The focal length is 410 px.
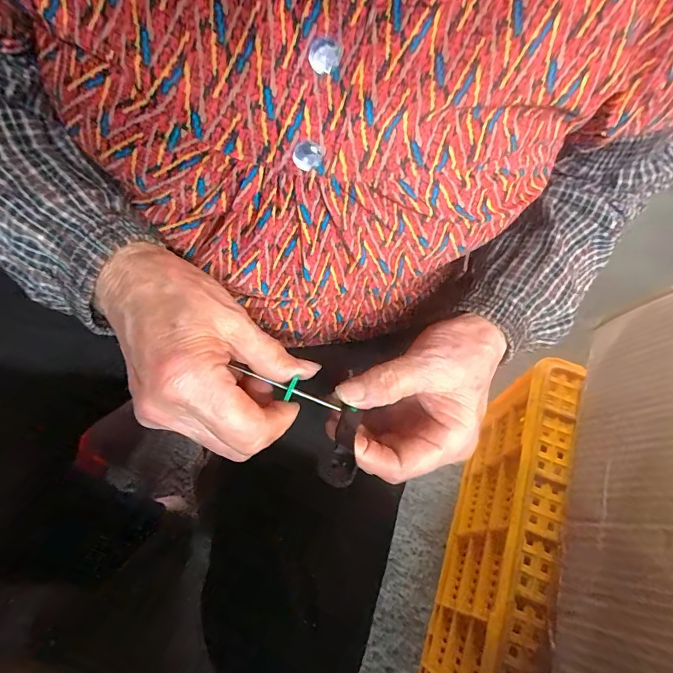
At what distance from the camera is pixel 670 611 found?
25.9 cm

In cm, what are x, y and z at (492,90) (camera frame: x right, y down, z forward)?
(6.7, -10.6, 17.9)

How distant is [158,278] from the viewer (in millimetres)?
193

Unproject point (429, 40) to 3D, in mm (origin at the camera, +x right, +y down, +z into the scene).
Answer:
(38, -121, 169)

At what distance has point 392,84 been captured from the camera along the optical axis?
0.179m

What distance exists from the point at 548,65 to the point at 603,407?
322 mm

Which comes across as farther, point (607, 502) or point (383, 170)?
point (607, 502)

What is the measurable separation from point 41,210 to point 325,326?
177 mm

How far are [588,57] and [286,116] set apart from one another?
0.130 metres

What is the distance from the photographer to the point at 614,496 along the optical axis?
1.096 feet

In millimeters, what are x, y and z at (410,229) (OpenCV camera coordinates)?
(40, -58, 225)

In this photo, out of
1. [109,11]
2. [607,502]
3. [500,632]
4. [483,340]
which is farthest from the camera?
[500,632]

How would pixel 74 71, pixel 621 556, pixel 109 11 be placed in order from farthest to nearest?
pixel 621 556, pixel 74 71, pixel 109 11

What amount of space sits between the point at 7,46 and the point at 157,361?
199 millimetres

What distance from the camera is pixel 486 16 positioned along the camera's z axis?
16.4cm

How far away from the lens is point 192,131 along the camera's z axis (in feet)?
0.602

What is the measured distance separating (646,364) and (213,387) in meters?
0.383

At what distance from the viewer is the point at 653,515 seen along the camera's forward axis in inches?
11.79

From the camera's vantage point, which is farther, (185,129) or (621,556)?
(621,556)

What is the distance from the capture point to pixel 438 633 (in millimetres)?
619

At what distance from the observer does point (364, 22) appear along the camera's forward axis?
0.539 ft

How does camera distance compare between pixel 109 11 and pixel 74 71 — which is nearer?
pixel 109 11

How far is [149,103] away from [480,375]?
0.212m
